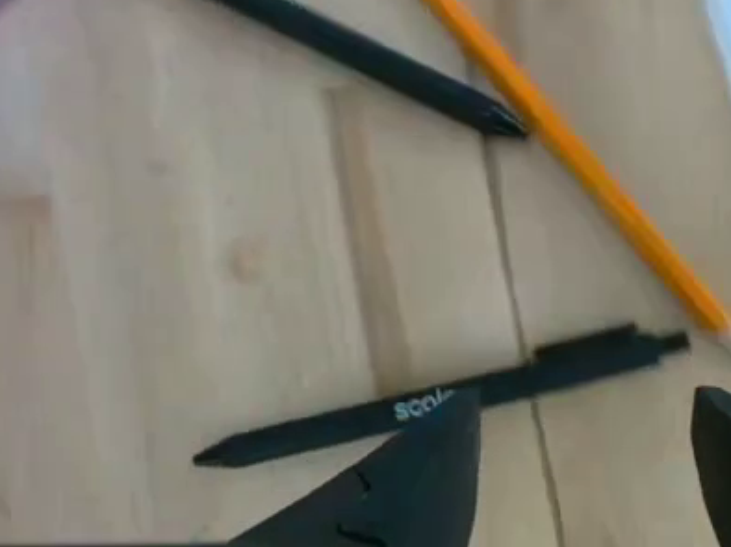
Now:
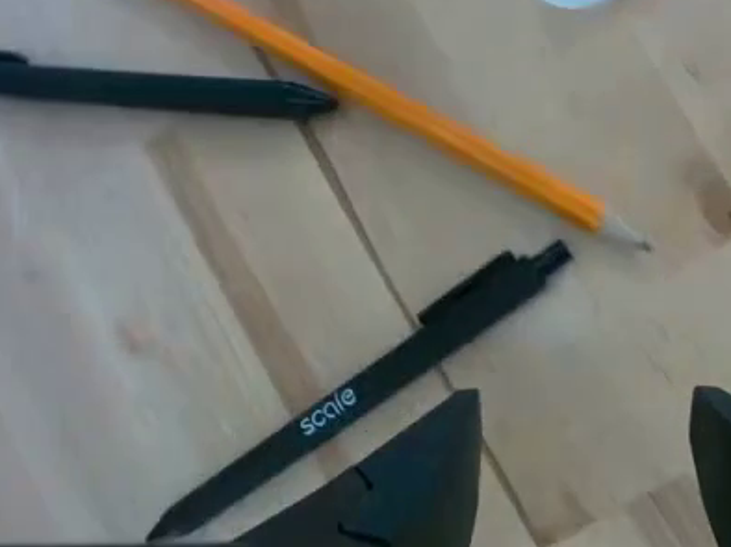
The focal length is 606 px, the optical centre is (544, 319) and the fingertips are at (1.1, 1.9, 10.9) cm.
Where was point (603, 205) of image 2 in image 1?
[728, 314]
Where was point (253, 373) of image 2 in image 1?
[352, 341]
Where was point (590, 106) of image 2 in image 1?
out of view
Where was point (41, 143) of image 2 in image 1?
[214, 48]
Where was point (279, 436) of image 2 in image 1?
[365, 410]
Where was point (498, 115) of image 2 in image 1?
[662, 202]
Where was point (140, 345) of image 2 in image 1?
[245, 274]
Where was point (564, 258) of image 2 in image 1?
[681, 346]
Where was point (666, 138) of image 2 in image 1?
out of view
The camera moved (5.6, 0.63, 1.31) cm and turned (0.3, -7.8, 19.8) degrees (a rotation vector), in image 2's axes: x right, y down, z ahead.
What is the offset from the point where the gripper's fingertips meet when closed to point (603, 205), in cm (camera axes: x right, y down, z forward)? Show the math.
Match in image 1: (728, 314)
Lens distortion: small
Corrected for the turn = (728, 314) rotated by (-0.3, 7.8, -19.8) degrees = (808, 237)
Parallax in x = 808 - 603 = 205 px
Pixels from centre = 808 - 544 = 264 px
Depth = (focal length * move right - pixels from centre * move ahead) / parallax = (606 * 5.6 - 264 * 1.31) / 205 = (3393.6 - 345.84) / 205 = 3047.76 / 205 = 14.9 cm
Right of the camera = (x - centre x) * depth / focal length = (603 - 544) * 14.9 / 606 = 1.5 cm
Down from the camera = (y - centre y) * depth / focal length = (205 - 319) * 14.9 / 606 = -2.8 cm
From the fingertips = (right, down, depth) - fingertips = (1.5, -2.8, 14.9) - (1.1, 1.9, 10.9) = (0.4, -4.7, 4.0) cm
Would the fingertips close on that exact spot? no
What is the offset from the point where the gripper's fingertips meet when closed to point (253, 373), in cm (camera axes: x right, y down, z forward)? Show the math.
Match in image 1: (352, 341)
Lens distortion: small
Corrected for the turn = (352, 341) rotated by (-0.3, 7.8, -19.8) degrees = (456, 391)
Parallax in x = 456 - 253 = 203 px
Pixels from centre = 456 - 544 = -88 px
Depth = (focal length * move right - pixels from centre * move ahead) / parallax = (606 * 5.6 - (-88) * 1.31) / 203 = (3393.6 - (-115.28)) / 203 = 3508.88 / 203 = 17.3 cm
Right of the camera = (x - centre x) * depth / focal length = (253 - 544) * 17.3 / 606 = -8.3 cm
Down from the camera = (y - centre y) * depth / focal length = (373 - 319) * 17.3 / 606 = 1.5 cm
From the fingertips = (right, down, depth) - fingertips = (-8.3, 1.5, 17.3) - (1.1, 1.9, 10.9) = (-9.4, -0.4, 6.4) cm
Would the fingertips close on that exact spot? no
